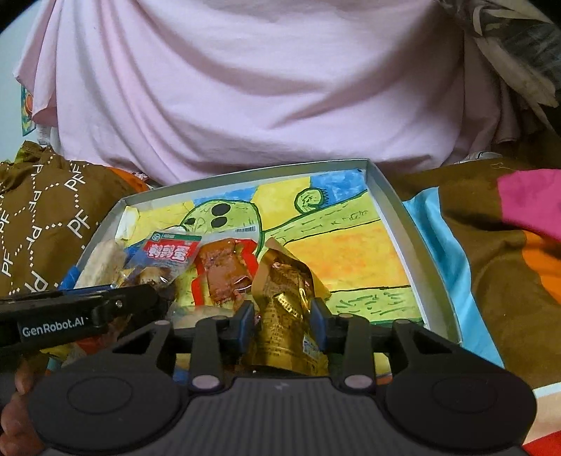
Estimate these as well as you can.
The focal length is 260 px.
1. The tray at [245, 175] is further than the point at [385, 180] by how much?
7.0 centimeters
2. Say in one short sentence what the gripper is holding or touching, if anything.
The gripper's black fingers are at a shiny brownish-gold packet.
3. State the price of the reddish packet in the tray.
Can't tell from the photo.
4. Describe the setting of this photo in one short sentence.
A grey-rimmed tray with a colourful bottom sits among patterned fabrics, with a pale pink cloth draped behind it.
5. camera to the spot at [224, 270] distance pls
21.3 centimeters
